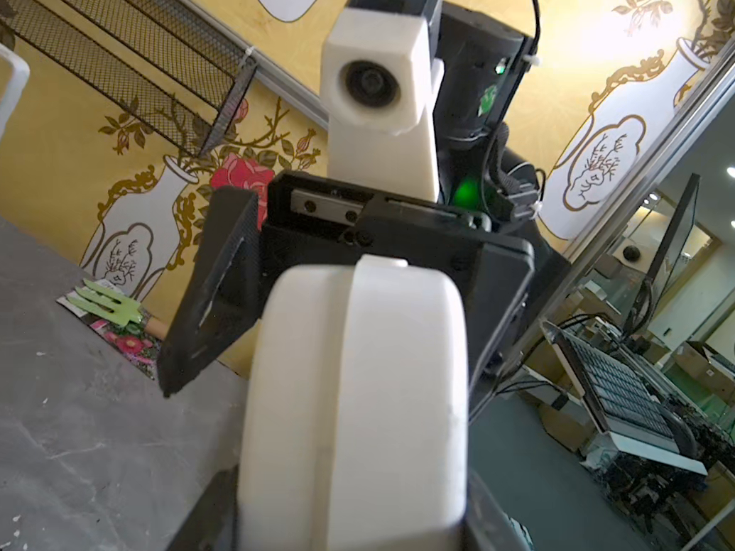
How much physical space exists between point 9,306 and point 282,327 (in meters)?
0.648

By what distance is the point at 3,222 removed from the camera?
67.6 centimetres

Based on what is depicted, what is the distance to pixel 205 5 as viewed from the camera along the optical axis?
667mm

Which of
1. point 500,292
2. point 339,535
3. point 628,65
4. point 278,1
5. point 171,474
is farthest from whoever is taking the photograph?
point 628,65

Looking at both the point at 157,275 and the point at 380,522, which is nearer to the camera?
the point at 380,522

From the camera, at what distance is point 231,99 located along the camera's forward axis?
24.35 inches

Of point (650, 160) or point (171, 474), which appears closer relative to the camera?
point (171, 474)

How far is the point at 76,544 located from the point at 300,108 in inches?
21.85

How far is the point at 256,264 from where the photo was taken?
0.609 feet

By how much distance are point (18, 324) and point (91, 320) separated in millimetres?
93

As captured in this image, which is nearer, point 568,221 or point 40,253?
point 40,253

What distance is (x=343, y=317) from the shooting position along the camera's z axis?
0.292 feet

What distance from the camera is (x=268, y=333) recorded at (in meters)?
0.089

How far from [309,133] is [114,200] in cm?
33.8

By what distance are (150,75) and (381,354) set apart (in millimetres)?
748

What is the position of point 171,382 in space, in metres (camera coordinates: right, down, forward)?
(-0.069, 0.034, 0.165)

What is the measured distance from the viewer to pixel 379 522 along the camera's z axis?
7.9 centimetres

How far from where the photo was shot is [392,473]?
81 mm

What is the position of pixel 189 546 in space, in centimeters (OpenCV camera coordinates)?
(-2.7, 3.8, 7.5)

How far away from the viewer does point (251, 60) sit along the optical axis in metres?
0.656

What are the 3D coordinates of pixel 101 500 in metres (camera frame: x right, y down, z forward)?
(-0.264, 0.205, 0.476)

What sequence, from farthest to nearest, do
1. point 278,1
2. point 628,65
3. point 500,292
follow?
1. point 628,65
2. point 278,1
3. point 500,292
